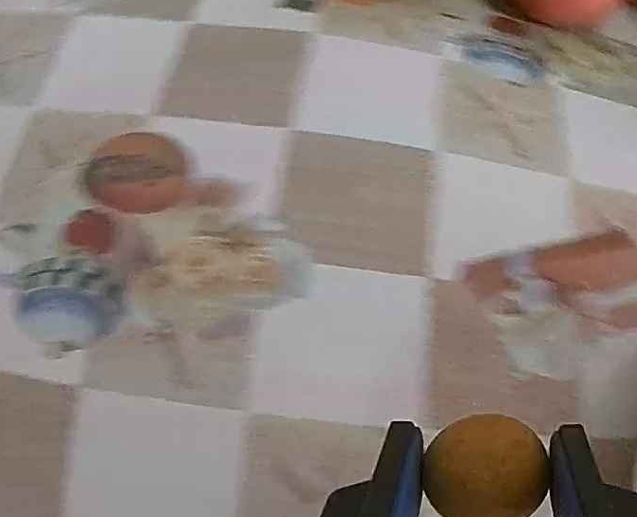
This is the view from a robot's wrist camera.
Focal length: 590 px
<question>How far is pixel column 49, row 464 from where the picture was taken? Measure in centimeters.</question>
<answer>19.3</answer>
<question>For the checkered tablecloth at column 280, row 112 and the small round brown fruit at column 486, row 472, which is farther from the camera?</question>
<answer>checkered tablecloth</answer>
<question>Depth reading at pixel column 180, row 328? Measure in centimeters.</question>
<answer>21.8</answer>
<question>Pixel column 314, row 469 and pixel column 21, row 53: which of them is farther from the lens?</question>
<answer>pixel column 21, row 53</answer>
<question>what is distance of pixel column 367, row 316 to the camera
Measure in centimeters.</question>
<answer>22.3</answer>
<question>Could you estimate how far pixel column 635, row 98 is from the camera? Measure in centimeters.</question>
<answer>28.4</answer>
